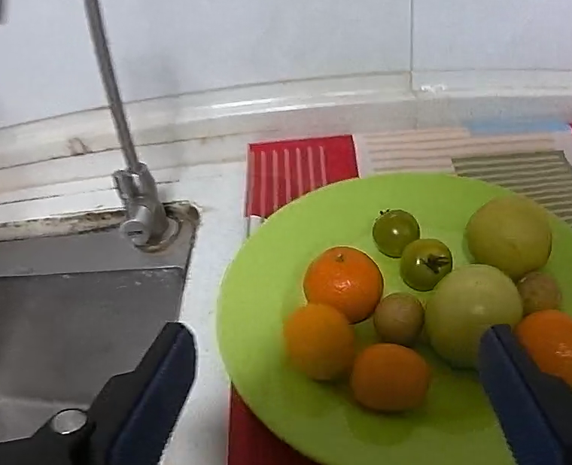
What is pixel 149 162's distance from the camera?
1.295 ft

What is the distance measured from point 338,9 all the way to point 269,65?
0.073 metres

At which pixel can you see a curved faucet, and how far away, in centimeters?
(104, 58), 26.0 centimeters

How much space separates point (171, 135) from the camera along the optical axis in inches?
15.18

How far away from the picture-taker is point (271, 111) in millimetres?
372

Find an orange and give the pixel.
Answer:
(317, 340)

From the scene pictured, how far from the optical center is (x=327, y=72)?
365 mm

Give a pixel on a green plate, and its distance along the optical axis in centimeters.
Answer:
[418,458], 16.6 centimeters

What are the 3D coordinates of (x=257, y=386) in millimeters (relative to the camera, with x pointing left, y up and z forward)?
(14, -69, 201)

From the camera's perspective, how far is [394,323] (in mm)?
212

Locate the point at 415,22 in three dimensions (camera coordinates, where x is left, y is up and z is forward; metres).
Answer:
(-0.102, 0.169, 0.335)

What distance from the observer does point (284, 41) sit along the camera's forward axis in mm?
348

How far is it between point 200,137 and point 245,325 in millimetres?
207

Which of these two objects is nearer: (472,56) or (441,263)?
(441,263)

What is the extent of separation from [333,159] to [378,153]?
37mm

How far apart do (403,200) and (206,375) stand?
168 mm

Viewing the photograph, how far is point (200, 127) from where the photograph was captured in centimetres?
38.1

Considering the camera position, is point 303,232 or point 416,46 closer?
point 303,232

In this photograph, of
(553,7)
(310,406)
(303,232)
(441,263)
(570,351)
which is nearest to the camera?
(570,351)

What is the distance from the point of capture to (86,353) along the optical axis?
0.278 m
